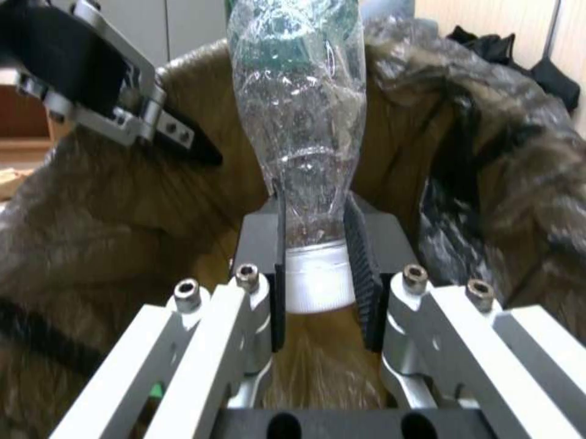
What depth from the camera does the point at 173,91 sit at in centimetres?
18.4

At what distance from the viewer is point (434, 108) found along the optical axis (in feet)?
0.578

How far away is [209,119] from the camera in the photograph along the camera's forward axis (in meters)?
0.204

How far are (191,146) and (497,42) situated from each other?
1063mm

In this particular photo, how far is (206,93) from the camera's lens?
0.640 feet

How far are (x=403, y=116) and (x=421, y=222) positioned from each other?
0.056 meters

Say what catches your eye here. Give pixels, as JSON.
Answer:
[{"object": "white cap", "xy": [317, 280]}, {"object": "liner", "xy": [488, 201]}]

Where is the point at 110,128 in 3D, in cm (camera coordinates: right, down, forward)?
(-9.5, -3.6, 15.2)

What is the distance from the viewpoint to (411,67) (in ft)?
0.569

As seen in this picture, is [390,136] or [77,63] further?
[390,136]

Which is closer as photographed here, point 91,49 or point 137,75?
point 91,49

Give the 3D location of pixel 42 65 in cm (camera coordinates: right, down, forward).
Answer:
(-11.6, -5.4, 13.6)

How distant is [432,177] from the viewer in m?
0.195

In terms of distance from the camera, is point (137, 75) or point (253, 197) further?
point (253, 197)

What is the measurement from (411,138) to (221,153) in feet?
0.428

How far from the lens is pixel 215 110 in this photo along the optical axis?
202 millimetres

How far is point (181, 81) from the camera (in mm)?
184

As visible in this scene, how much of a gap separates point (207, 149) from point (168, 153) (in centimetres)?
2.5
